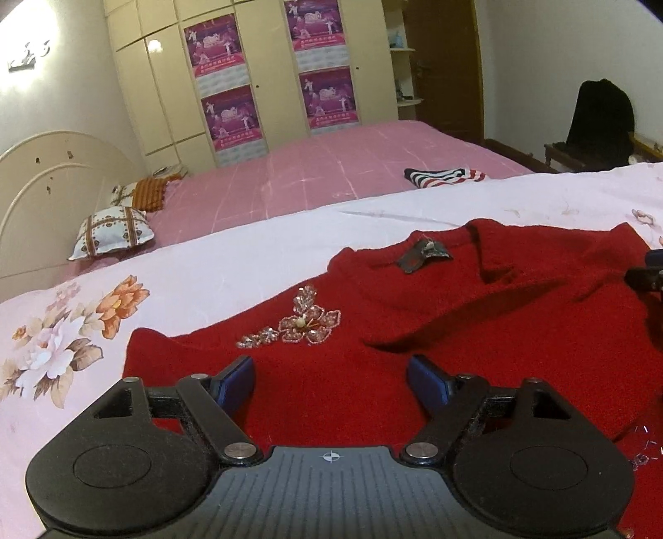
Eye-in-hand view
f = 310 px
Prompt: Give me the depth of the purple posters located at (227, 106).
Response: 182.4 cm

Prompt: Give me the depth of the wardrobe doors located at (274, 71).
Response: 173.0 cm

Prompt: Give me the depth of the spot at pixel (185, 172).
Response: 202.0 cm

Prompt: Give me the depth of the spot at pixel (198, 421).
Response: 7.2 cm

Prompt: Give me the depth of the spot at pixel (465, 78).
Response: 226.9 cm

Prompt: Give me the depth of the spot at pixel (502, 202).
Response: 26.9 cm

